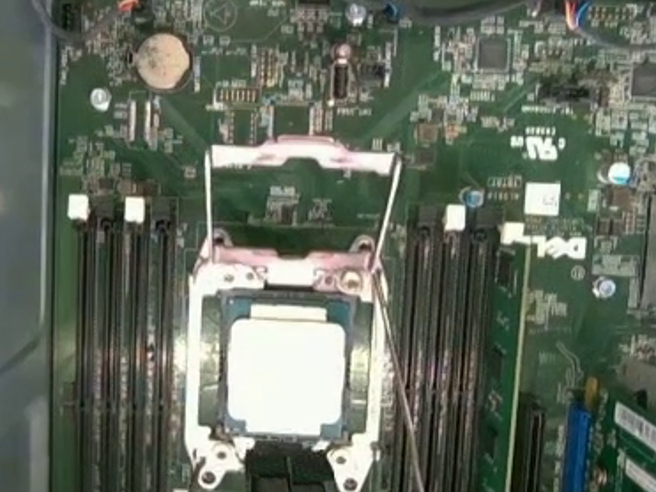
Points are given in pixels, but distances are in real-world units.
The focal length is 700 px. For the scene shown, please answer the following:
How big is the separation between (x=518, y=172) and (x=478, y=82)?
0.038 metres

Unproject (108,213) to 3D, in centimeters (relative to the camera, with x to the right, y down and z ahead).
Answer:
(-8.0, -1.2, 24.8)

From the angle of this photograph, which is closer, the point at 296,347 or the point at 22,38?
the point at 22,38

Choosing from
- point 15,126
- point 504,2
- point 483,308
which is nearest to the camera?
point 15,126

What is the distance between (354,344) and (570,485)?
101mm

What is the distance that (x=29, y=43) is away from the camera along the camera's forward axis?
0.748 ft

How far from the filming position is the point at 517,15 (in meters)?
0.268

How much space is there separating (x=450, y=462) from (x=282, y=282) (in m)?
0.098

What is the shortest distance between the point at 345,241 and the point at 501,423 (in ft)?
0.283

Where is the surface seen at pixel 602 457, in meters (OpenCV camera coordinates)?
(0.099, 0.076, 0.270)

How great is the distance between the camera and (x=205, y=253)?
0.267 m

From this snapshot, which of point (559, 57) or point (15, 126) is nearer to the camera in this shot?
point (15, 126)

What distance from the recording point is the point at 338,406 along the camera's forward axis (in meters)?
0.273

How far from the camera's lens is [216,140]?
0.263 metres

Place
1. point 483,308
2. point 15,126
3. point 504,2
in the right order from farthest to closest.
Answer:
point 483,308 > point 504,2 > point 15,126

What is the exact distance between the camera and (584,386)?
0.952 feet

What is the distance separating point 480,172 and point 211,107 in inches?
4.16

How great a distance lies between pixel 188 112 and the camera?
26.1 cm

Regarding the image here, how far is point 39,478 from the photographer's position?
0.893 ft

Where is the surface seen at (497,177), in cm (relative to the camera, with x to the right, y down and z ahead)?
(6.4, -2.6, 27.5)

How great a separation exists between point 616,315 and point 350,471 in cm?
12.0

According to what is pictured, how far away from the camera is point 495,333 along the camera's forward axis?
26.9cm
